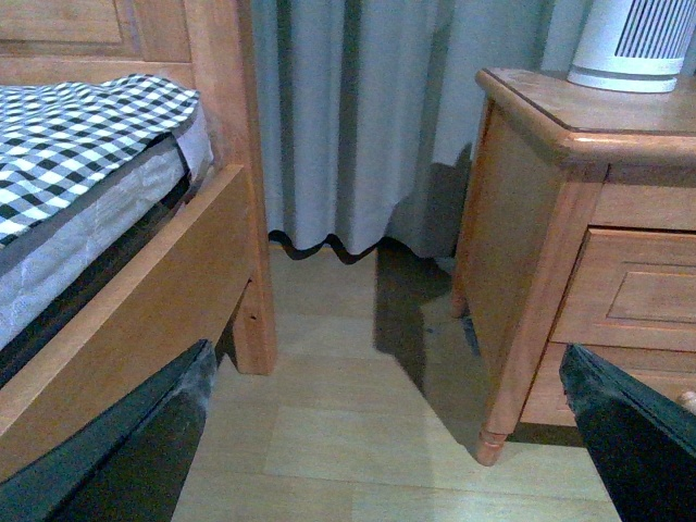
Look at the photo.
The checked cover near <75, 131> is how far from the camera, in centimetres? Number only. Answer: 34.0
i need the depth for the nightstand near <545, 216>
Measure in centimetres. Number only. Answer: 43.0
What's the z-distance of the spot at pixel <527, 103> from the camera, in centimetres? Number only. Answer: 47.7
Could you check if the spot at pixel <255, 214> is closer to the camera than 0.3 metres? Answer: no
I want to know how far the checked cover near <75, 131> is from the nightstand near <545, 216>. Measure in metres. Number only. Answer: 0.426
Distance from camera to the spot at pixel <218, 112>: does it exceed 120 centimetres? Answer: no
